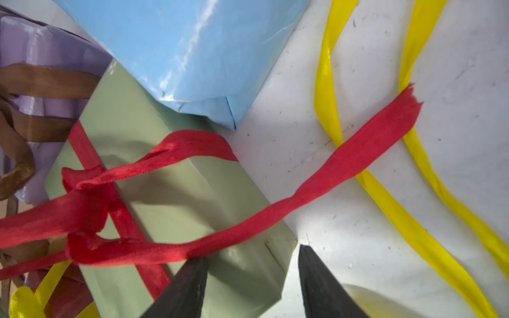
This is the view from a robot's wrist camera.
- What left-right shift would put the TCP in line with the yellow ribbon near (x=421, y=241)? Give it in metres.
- right: 0.104 metres
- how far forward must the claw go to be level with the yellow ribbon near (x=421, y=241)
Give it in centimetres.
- 1.5 centimetres
